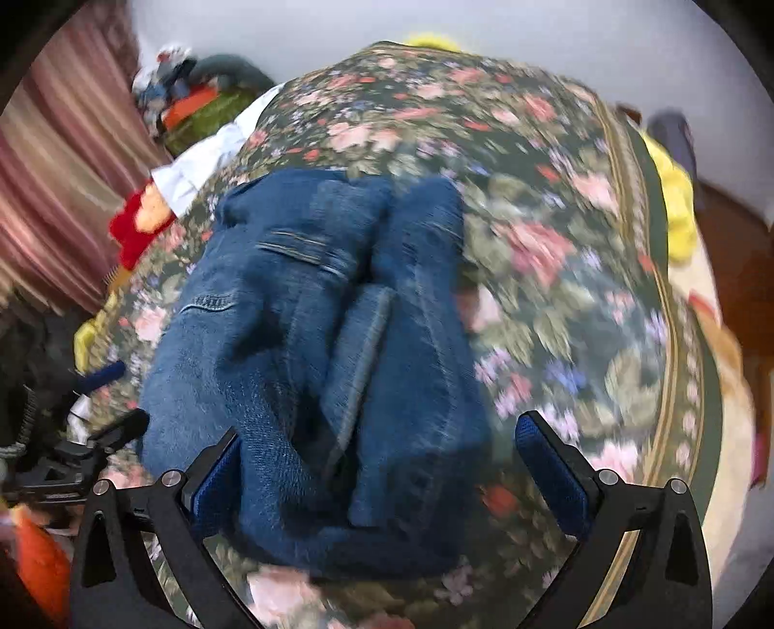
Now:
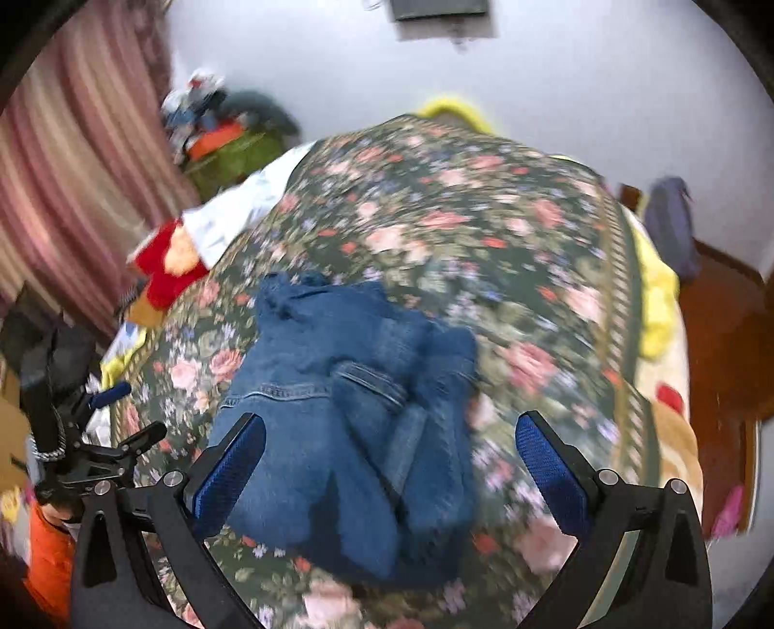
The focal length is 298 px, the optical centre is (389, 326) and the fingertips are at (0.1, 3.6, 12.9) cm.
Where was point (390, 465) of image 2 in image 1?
[339, 376]
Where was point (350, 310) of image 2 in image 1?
[286, 181]
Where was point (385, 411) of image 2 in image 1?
[325, 291]
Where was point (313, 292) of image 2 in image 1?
[256, 180]
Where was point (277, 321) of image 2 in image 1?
[224, 230]
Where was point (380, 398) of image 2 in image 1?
[314, 271]
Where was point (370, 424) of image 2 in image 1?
[302, 312]
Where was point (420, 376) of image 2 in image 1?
[382, 246]
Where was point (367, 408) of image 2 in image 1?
[296, 287]
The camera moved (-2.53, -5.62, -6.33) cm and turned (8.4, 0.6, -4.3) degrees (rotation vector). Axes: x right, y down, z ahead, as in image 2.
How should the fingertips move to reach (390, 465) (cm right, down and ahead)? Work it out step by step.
In image 1: (339, 376)
Lens distortion: small
With the camera's turn undone = (339, 376) rotated by (-8.4, -0.6, 4.3) degrees = (329, 418)
Disparity in x = 329 - 390 = -61 px
Pixels from centre = 329 - 389 = -60 px
Depth = (focal length * move right - pixels from centre * move ahead) / disparity = (298 * (-2.53) - (-60) * (-6.33)) / (-61) = (-753.94 - 379.8) / (-61) = -1133.74 / (-61) = 18.6 cm
Right of the camera: about 0.0 cm
Down from the camera: about 9.5 cm
Offset = (right, down, depth) - fingertips = (0.0, 9.5, 18.6) - (0.1, 3.6, 12.9) = (-0.1, 5.9, 5.7) cm
Between the fingers? no
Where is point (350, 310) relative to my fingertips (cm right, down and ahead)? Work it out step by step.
In image 1: (286, 181)
Lens distortion: too large to triangulate
Depth: about 24.6 cm
Right of the camera = (x - centre x) * depth / focal length = (350 - 389) * 24.6 / 298 = -3.2 cm
Down from the camera = (y - centre y) * depth / focal length = (310 - 326) * 24.6 / 298 = -1.3 cm
Offset = (right, down, depth) - fingertips = (-3.2, -1.3, 24.6) - (0.1, 3.6, 12.9) = (-3.3, -4.9, 11.7) cm
Between the fingers? no
